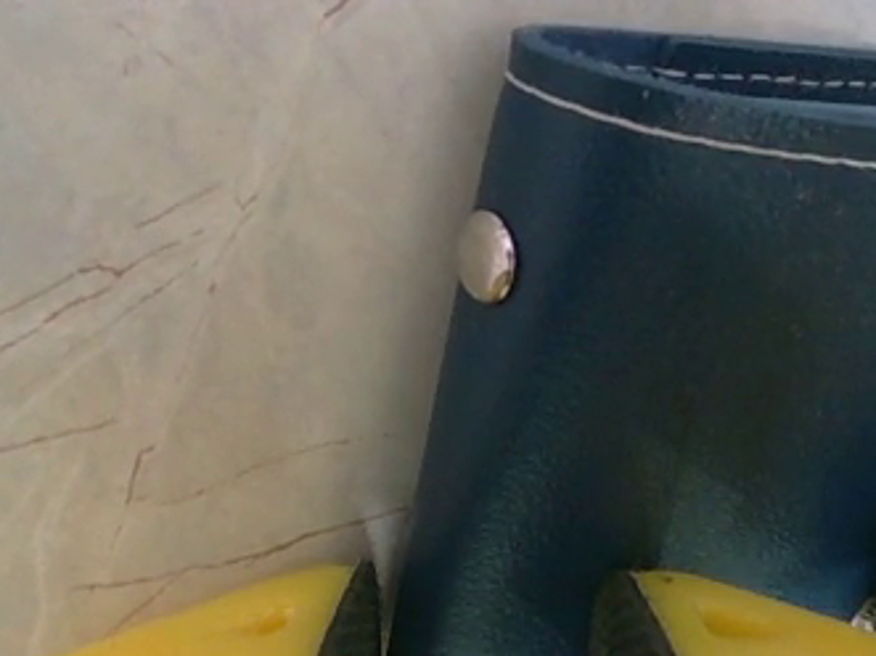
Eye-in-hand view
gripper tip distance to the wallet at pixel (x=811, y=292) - 4.1 centimetres
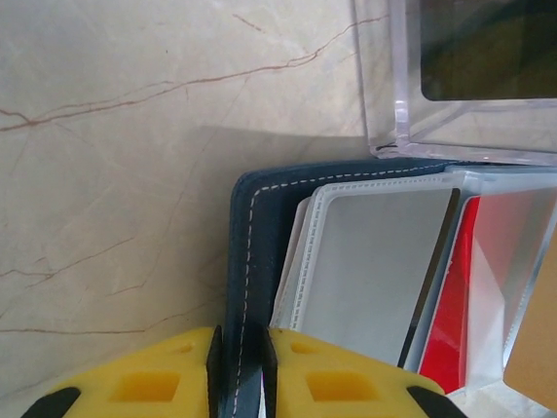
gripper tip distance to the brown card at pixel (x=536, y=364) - 14.4 centimetres
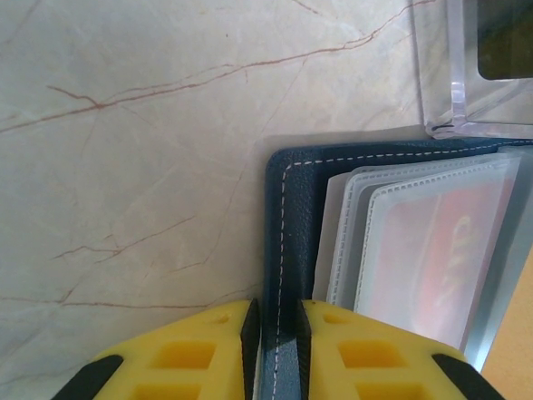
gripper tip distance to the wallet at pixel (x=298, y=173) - 3.9 centimetres
